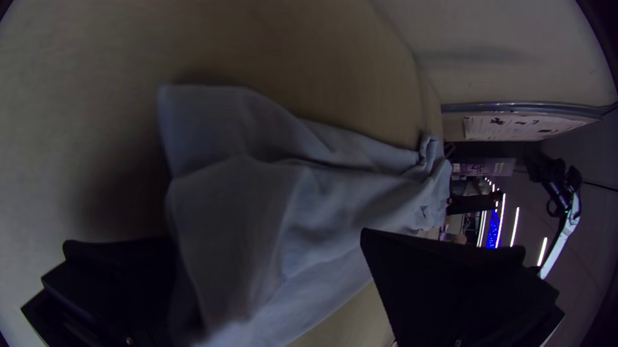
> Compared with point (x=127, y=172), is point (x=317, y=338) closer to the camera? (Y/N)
N
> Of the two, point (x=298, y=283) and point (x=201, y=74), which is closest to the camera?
point (x=201, y=74)
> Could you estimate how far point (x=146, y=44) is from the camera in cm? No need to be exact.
approximately 7 cm
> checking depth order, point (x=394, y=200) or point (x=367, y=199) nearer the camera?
point (x=367, y=199)
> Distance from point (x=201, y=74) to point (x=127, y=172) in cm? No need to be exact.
approximately 6 cm
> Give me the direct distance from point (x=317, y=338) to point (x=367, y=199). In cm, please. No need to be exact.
approximately 15 cm
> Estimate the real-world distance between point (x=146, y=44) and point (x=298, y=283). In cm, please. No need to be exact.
approximately 18 cm
